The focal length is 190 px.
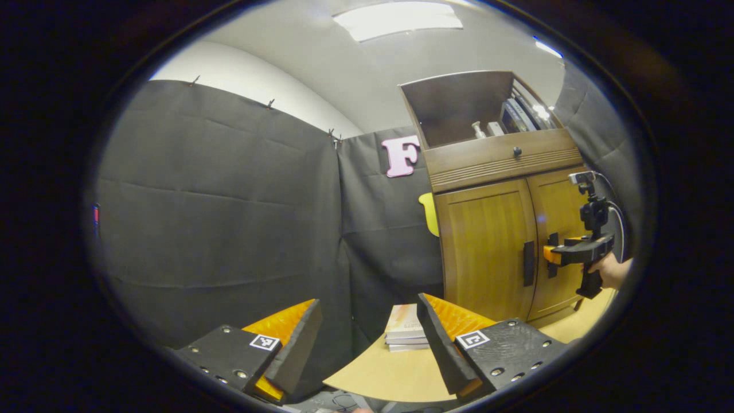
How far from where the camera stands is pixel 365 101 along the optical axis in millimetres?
2241

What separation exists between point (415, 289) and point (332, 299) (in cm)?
50.3

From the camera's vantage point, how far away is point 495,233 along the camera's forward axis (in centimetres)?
40.3

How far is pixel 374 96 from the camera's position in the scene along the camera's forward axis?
213.8 cm

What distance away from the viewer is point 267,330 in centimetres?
8.4

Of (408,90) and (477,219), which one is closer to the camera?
(477,219)

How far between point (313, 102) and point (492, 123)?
1.875 m

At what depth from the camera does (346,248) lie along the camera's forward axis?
1183 mm

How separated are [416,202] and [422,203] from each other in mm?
46

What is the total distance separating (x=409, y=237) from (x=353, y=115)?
96.12 inches

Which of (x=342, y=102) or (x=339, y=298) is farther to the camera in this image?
(x=342, y=102)

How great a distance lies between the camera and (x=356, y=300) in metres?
1.094

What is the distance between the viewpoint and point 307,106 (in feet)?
5.239

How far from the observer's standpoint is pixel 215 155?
59.8 centimetres

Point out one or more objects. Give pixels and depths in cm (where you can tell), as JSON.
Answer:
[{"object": "shoe cabinet", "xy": [499, 230], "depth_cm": 39.8}, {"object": "tabletop", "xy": [378, 376]}]

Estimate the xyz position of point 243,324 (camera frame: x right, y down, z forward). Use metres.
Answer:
(-0.522, 0.560, 0.494)

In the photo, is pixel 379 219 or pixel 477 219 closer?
pixel 477 219

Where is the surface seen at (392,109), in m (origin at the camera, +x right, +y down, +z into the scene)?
(0.395, -1.686, 2.342)
